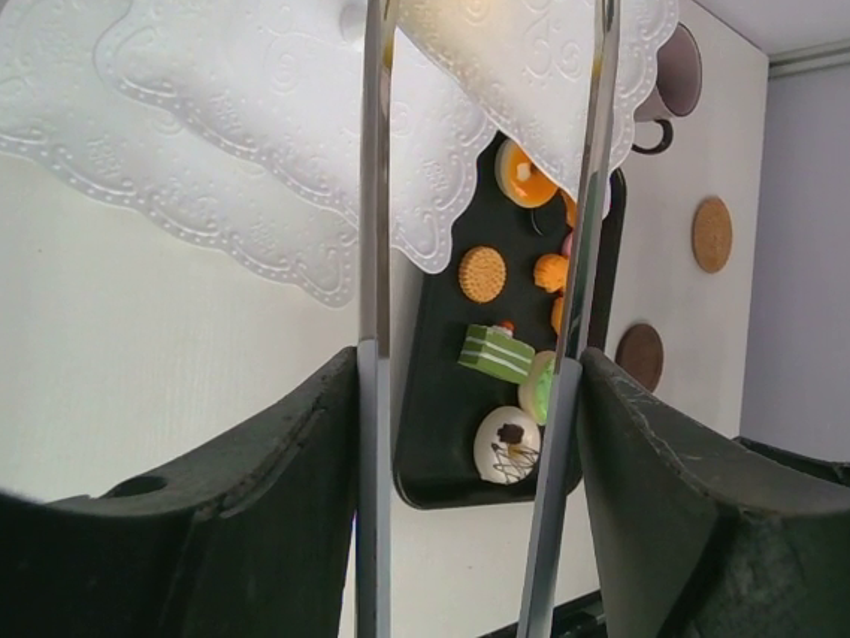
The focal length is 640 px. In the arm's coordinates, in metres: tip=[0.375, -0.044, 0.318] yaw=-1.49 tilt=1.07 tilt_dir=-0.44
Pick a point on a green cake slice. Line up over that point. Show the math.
Green cake slice: at (499, 354)
Going straight down, the gripper lands at: (125, 304)
Offset right in the image ~ 0.284 m
Offset up in the image ~ -0.053 m
Image right, in the arm's axes = (cos(yaw), sin(yaw)) = (cos(-1.49), sin(-1.49)) = (0.081, -0.997)
Image up, in the arm's axes = (-sin(yaw), cos(yaw)) = (0.997, 0.081)
Move = offset right * image right + offset up * image up = 0.284 * (0.081, -0.997) + (-0.053) * (0.997, 0.081) = (-0.030, -0.287) m
Goal = tip + move = (0.375, -0.044) + (-0.030, -0.287) = (0.345, -0.331) m
Distance to move = sqrt((-0.030)**2 + (-0.287)**2) = 0.289 m
Already lined up (within 0.02 m)? 0.289 >= 0.02, so no
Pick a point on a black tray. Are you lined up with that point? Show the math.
Black tray: at (454, 395)
Going straight down, the gripper lands at: (125, 304)
Offset right in the image ~ 0.259 m
Offset up in the image ~ -0.088 m
Image right, in the arm's axes = (cos(yaw), sin(yaw)) = (cos(-1.49), sin(-1.49)) = (0.081, -0.997)
Image up, in the arm's axes = (-sin(yaw), cos(yaw)) = (0.997, 0.081)
Move = offset right * image right + offset up * image up = 0.259 * (0.081, -0.997) + (-0.088) * (0.997, 0.081) = (-0.067, -0.265) m
Goal = tip + move = (0.375, -0.044) + (-0.067, -0.265) = (0.308, -0.309) m
Distance to move = sqrt((-0.067)**2 + (-0.265)**2) = 0.273 m
Lined up (within 0.02 m)? 0.273 >= 0.02, so no
